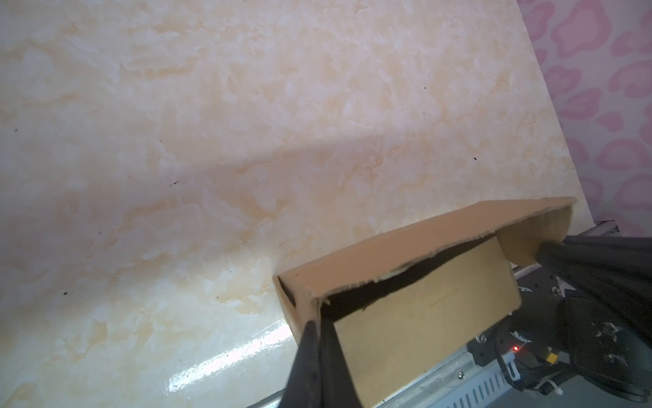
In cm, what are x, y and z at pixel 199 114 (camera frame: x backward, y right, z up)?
(-26.6, -13.8, 9.6)

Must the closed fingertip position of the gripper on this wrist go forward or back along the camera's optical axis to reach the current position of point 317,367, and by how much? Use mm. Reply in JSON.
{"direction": "back", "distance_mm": 26}

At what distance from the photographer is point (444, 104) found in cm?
37.5

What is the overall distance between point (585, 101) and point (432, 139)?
1.268ft

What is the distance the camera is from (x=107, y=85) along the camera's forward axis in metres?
0.244

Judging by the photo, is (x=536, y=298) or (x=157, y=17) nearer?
(x=157, y=17)

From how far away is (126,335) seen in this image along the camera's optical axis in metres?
0.219

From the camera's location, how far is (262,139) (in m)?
0.282

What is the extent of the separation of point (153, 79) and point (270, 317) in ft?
0.929

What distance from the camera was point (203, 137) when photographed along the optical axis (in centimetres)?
26.3

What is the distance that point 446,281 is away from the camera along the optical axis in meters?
0.136

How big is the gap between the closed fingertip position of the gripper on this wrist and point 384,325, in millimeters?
45

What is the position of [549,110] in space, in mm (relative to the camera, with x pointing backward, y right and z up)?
(-451, 457, 172)

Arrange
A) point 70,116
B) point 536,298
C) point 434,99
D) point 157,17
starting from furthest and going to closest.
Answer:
point 434,99, point 536,298, point 157,17, point 70,116

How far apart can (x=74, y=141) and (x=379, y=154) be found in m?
0.345

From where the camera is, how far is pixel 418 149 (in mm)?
347

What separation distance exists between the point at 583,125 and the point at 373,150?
0.497 metres

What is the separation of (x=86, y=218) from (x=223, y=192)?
0.128 m

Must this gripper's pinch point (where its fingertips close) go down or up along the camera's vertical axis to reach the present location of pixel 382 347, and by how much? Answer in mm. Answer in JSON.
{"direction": "down", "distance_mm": 21}

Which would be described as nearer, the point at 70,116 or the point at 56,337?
the point at 56,337

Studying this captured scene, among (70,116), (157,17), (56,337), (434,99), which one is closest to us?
(56,337)

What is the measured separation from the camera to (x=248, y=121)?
28.1cm

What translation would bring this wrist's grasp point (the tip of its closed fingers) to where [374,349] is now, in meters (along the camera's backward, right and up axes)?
(-0.024, 0.029, -0.021)

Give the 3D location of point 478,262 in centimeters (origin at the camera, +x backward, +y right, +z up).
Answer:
(-14.5, 10.2, -3.5)

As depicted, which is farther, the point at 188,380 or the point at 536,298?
the point at 536,298

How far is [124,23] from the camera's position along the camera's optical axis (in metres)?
0.257

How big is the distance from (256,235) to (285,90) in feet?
0.586
